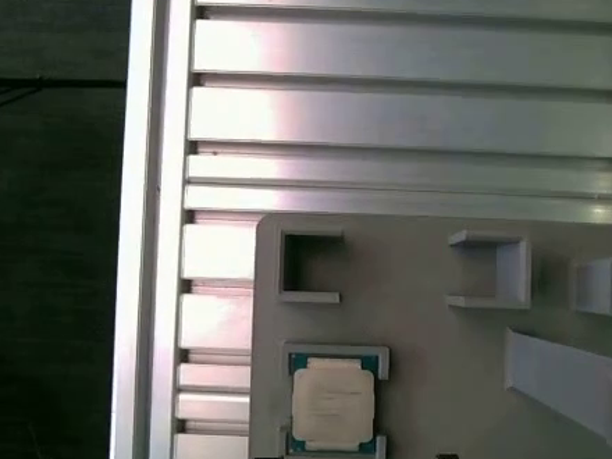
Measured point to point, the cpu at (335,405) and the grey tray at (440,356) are 6.5 cm apart.
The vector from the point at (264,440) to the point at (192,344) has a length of 6.8 cm.
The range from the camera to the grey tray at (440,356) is 30.2 cm.
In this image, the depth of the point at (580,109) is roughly 31.8 cm.
